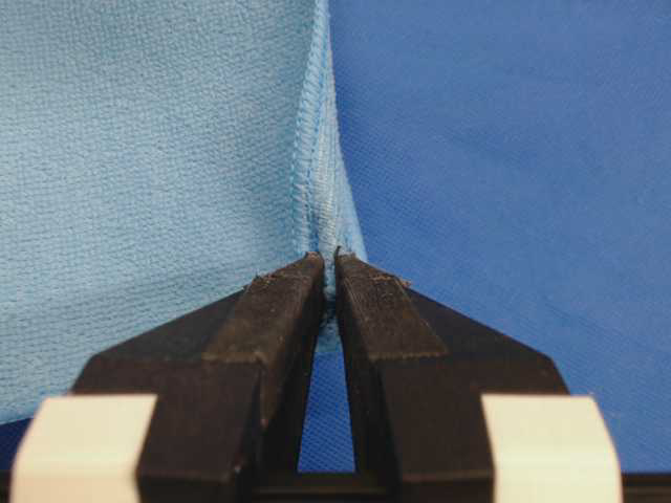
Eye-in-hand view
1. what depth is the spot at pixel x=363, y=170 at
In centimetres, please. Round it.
20 cm
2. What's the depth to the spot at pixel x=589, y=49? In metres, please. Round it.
0.22 m
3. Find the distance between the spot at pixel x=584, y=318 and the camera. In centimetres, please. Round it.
20 cm
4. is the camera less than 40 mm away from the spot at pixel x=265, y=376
no
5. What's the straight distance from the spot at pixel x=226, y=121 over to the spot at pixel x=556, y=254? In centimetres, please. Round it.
11 cm
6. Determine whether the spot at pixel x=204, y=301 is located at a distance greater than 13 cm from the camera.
yes
